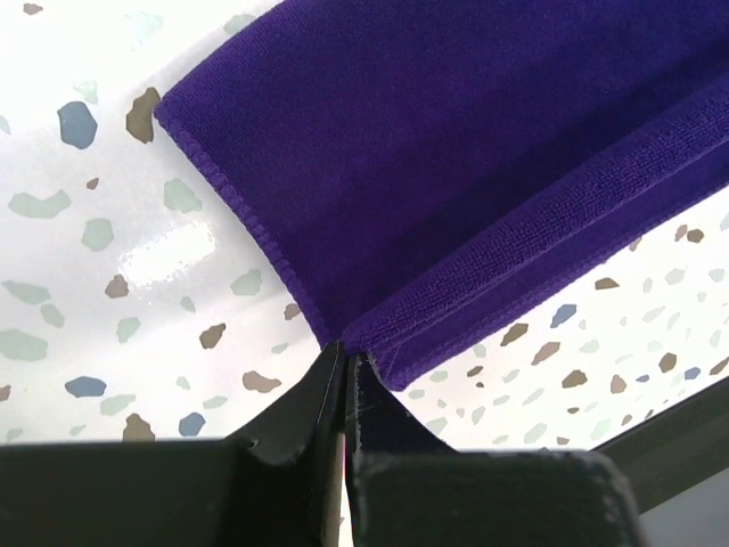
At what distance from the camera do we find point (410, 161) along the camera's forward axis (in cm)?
17.6

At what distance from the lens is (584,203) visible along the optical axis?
148 mm

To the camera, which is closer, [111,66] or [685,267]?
[111,66]

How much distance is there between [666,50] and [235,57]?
172 mm

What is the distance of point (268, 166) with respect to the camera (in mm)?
167

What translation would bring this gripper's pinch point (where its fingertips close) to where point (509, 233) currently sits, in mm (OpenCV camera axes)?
(54, -39, -1)

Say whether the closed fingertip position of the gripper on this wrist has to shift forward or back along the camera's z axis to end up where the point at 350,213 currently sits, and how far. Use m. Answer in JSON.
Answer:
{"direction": "forward", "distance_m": 0.029}

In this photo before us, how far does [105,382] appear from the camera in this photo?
19.9 centimetres

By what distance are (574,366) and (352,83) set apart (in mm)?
222

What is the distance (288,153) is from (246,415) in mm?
137

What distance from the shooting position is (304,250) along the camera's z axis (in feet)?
0.583

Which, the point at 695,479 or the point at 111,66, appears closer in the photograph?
the point at 111,66

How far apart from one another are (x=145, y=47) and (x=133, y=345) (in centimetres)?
12.1

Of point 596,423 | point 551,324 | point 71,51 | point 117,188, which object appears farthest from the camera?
point 596,423

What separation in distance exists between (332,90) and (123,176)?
84mm

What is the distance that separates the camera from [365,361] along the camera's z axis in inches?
4.76

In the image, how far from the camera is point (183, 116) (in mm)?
155

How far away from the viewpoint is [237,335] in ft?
0.679

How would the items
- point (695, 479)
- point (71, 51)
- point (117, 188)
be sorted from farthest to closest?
point (695, 479)
point (117, 188)
point (71, 51)

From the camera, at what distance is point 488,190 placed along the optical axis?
18.1 cm

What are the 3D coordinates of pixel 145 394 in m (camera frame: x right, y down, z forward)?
(-0.107, 0.055, 0.207)

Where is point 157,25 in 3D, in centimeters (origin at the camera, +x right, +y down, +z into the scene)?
(-7.2, -8.4, 14.8)

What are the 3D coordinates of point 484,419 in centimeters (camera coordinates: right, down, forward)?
(7.2, 9.1, 28.1)

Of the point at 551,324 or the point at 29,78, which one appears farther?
the point at 551,324

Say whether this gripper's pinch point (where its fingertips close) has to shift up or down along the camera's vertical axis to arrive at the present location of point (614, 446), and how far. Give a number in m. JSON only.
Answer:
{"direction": "down", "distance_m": 0.103}

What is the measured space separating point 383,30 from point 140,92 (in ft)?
0.293

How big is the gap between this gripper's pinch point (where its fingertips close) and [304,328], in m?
0.072
